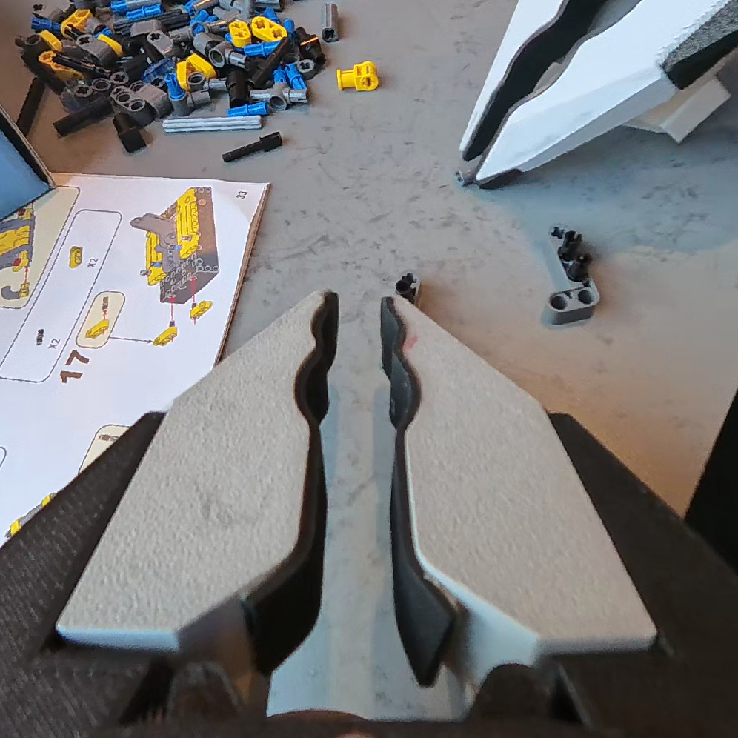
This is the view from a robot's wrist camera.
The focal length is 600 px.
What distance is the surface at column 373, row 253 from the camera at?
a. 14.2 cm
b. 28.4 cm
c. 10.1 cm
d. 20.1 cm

d

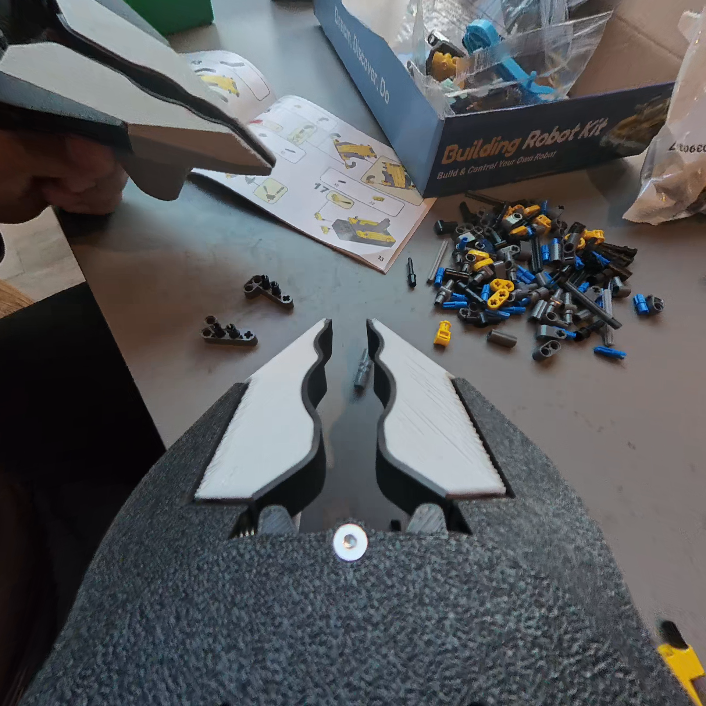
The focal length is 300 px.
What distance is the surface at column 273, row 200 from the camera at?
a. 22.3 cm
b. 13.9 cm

a

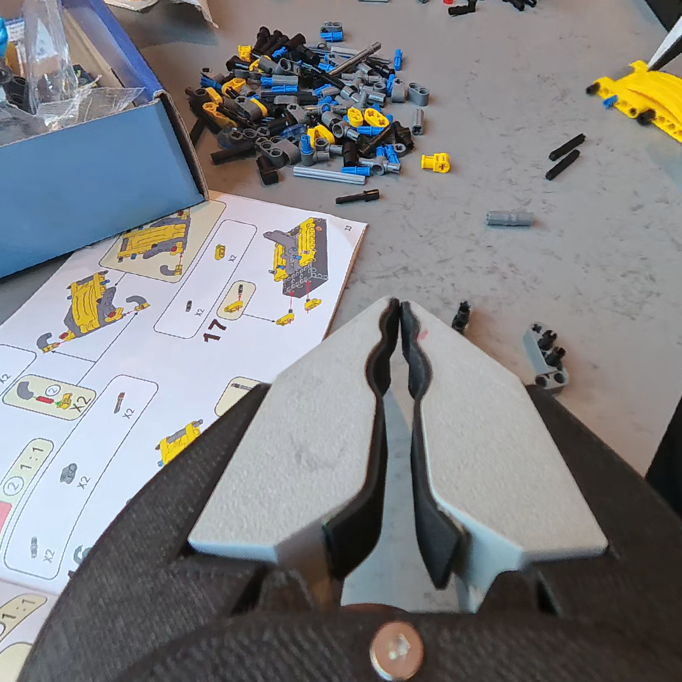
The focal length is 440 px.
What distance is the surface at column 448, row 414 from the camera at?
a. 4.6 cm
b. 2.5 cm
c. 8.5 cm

c

